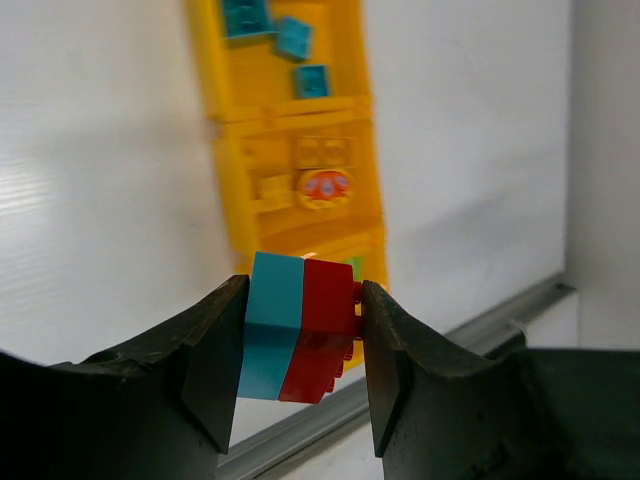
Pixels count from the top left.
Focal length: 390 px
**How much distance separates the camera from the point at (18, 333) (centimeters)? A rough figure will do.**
About 30 centimeters.

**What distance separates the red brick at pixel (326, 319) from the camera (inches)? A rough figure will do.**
Roughly 5 inches from the viewpoint.

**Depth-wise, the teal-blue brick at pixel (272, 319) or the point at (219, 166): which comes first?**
The teal-blue brick at pixel (272, 319) is closest.

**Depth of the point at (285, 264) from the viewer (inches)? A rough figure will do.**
Roughly 6 inches.

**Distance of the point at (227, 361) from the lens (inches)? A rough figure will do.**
About 4 inches from the camera.

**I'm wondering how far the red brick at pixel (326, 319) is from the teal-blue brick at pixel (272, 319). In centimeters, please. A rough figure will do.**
Close to 2 centimeters.

